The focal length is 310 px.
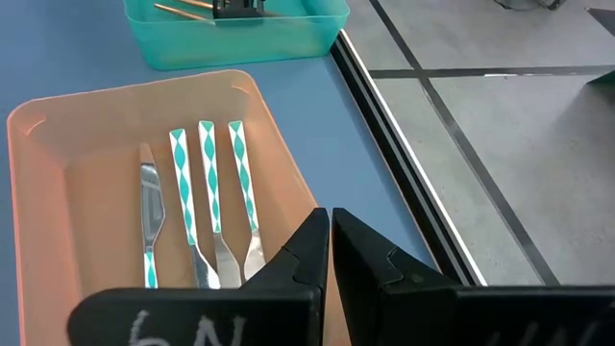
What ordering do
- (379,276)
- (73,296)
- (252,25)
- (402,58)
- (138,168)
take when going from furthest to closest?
(402,58) > (252,25) > (138,168) > (73,296) > (379,276)

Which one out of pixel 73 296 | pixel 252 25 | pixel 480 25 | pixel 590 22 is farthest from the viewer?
pixel 590 22

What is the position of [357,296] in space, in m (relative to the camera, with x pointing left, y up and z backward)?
(-0.013, -0.030, -0.077)

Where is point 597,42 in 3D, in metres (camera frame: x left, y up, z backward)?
(-2.320, 1.034, -2.459)

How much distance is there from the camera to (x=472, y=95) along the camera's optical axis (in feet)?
5.935

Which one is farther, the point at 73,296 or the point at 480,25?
the point at 480,25

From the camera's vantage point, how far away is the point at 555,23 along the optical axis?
2.503 m

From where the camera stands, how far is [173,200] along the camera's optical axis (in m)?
0.285

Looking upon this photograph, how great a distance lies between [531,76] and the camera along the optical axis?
6.677 ft

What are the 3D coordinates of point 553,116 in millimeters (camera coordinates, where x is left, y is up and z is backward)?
(-1488, 338, -1854)

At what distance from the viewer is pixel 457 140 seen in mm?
1585

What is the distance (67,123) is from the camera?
0.259 metres

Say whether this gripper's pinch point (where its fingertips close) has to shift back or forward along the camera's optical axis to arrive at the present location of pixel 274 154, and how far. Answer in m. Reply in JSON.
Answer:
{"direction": "forward", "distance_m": 0.169}

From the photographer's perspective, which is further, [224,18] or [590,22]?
[590,22]

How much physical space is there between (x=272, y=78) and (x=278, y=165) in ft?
0.542

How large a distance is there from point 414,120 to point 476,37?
3.598 feet

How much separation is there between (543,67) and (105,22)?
8.572 feet

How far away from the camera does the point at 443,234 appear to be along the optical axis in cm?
30.5

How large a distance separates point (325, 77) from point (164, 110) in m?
0.212

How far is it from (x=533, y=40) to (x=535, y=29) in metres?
0.180

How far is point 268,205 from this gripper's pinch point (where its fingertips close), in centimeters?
19.7

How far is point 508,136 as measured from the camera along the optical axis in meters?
1.679

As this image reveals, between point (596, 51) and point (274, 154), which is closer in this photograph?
point (274, 154)

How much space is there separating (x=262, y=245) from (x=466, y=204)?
4.397ft

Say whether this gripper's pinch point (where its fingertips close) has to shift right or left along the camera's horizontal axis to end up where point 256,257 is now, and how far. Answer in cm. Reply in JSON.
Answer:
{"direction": "left", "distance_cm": 5.3}

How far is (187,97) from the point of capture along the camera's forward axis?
0.298 m

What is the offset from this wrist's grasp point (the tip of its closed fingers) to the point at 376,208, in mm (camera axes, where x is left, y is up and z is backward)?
(-63, -18, -214)
